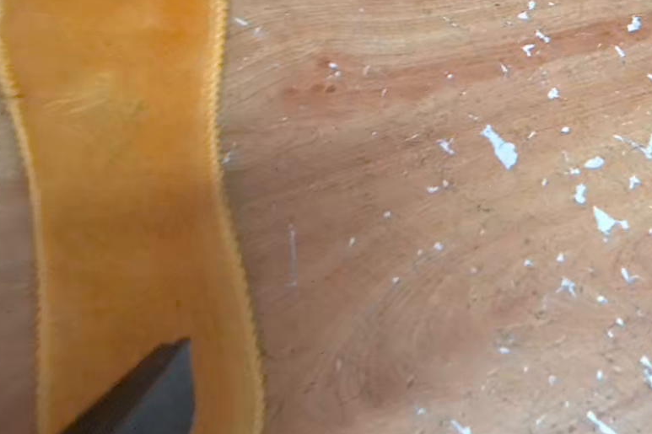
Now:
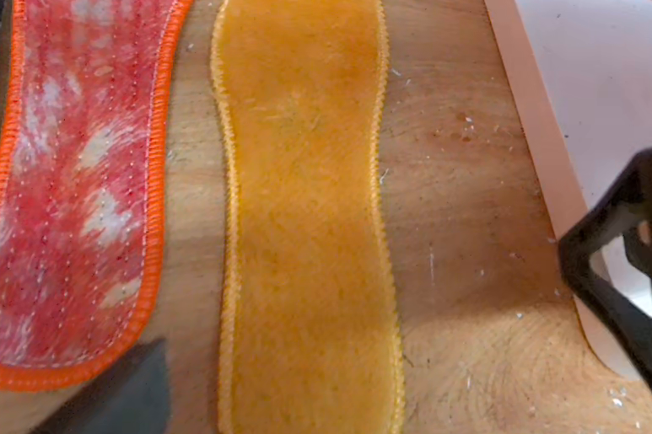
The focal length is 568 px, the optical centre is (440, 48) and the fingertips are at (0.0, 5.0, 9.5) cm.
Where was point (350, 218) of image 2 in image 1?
[185, 215]
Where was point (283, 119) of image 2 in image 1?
[92, 108]
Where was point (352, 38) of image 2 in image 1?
out of view
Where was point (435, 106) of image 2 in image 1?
[292, 56]
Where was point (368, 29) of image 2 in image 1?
out of view
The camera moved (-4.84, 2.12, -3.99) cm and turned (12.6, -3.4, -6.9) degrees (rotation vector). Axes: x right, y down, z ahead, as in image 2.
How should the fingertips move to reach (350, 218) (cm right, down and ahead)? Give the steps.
In image 1: (185, 215)
Lens distortion: small
Corrected for the turn = (185, 215) rotated by (-12.6, 3.4, 6.9) degrees = (177, 322)
Parallax in x = 177 - 350 = -173 px
Pixels from centre = 177 - 440 = -263 px
Depth = (focal length · move right - pixels from centre · move ahead) / parallax = (568 · (-4.84) - (-263) · (-3.99)) / (-173) = (-2749.12 - 1049.37) / (-173) = -3798.49 / (-173) = 22.0 cm
Right of the camera ≈ -3.5 cm
Down from the camera ≈ 6.2 cm
From the fingertips = (right, down, depth) - fingertips = (-3.5, 6.2, 22.0) - (0.0, 5.0, 9.5) = (-3.5, 1.2, 12.5) cm
Would closing now pinch that exact spot? no
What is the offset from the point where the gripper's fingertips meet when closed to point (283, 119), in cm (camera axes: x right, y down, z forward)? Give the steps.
In image 1: (92, 108)
Lens distortion: small
Corrected for the turn = (92, 108) rotated by (-12.6, 3.4, 6.9) degrees = (112, 193)
Parallax in x = 112 - 283 = -171 px
Pixels from centre = 112 - 440 = -328 px
Depth = (focal length · move right - pixels from centre · move ahead) / parallax = (568 · (-4.84) - (-328) · (-3.99)) / (-171) = (-2749.12 - 1308.72) / (-171) = -4057.84 / (-171) = 23.7 cm
Right of the camera ≈ -6.6 cm
Down from the camera ≈ 2.8 cm
From the fingertips = (right, down, depth) - fingertips = (-6.6, 2.8, 23.7) - (0.0, 5.0, 9.5) = (-6.6, -2.2, 14.2) cm
Would closing now pinch that exact spot? no
